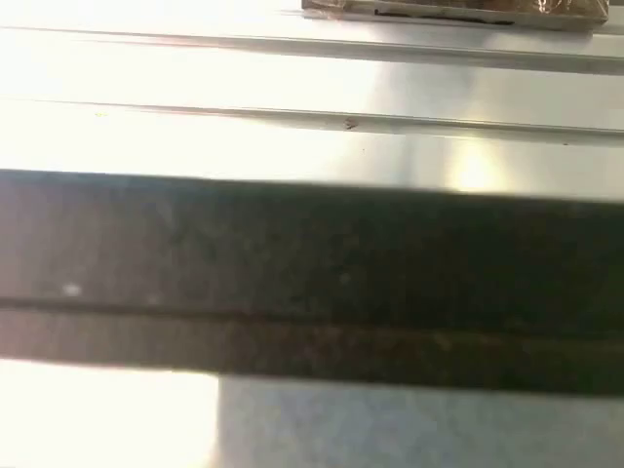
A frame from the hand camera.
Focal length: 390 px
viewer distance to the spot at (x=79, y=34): 20.9 centimetres.
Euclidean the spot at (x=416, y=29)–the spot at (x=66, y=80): 19.0 centimetres.
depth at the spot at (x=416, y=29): 20.8 centimetres.
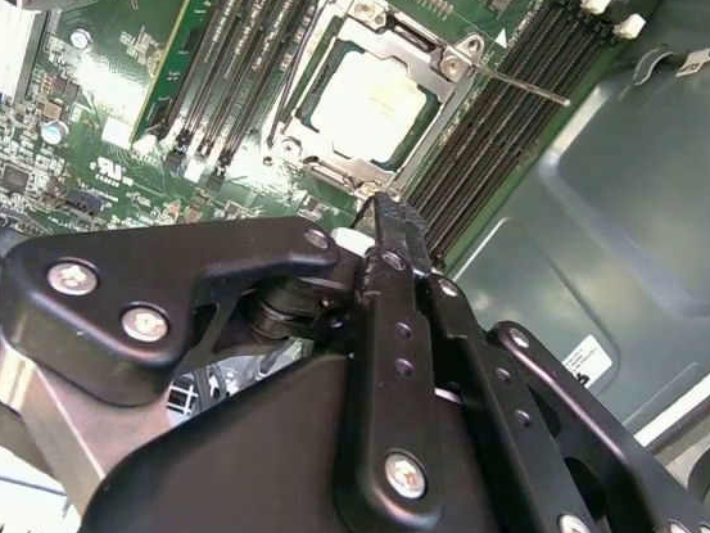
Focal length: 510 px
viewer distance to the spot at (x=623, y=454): 9.4 centimetres.
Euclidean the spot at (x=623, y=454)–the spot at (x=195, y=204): 21.9 centimetres.
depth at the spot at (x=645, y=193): 19.7 centimetres.
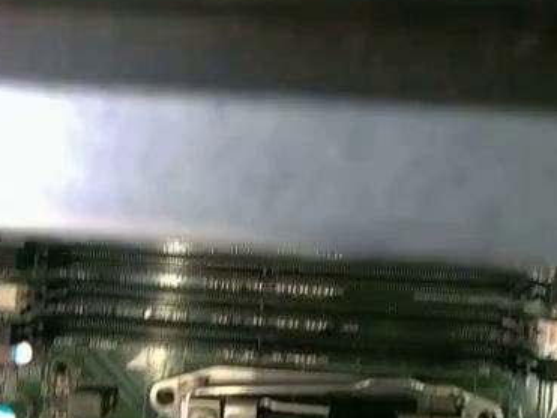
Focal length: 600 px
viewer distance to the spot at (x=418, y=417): 16.6 centimetres.
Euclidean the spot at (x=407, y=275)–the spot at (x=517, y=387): 4.6 centimetres.
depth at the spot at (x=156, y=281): 17.8 centimetres.
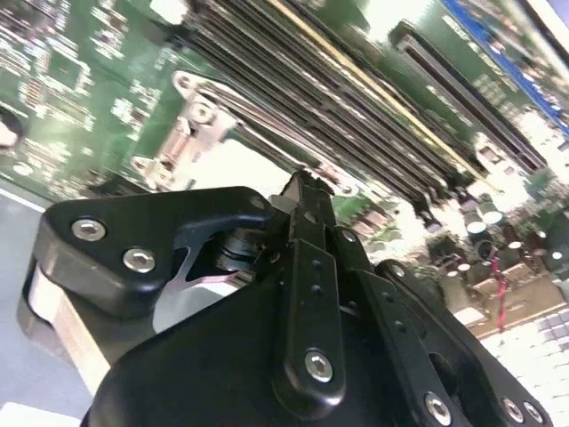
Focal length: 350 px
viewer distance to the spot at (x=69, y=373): 16.9 centimetres.
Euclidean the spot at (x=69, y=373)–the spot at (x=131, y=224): 13.8 centimetres.
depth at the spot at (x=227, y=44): 13.7 centimetres.
